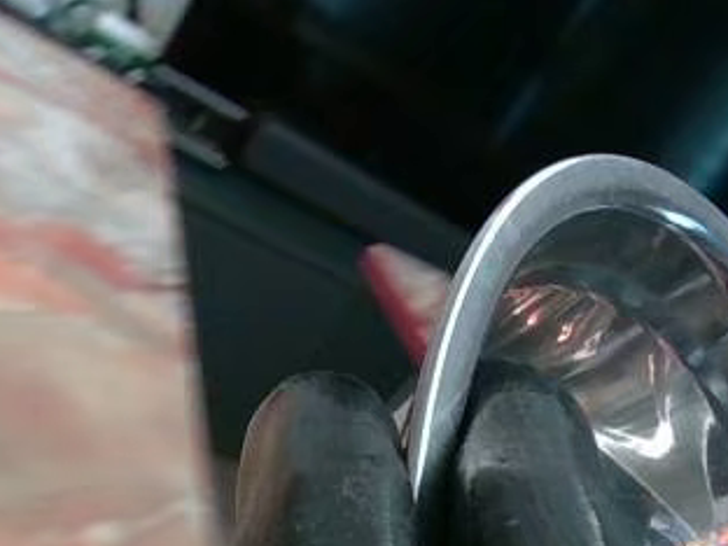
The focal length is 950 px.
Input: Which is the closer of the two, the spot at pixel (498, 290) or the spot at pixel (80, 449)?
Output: the spot at pixel (498, 290)
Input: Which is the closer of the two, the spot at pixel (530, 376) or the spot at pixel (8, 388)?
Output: the spot at pixel (530, 376)
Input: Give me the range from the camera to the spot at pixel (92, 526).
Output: 31.0 cm
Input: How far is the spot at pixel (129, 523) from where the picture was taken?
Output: 32.2 cm
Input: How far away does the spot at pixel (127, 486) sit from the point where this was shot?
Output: 34.1 cm
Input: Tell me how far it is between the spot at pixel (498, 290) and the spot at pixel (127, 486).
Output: 27.4 cm
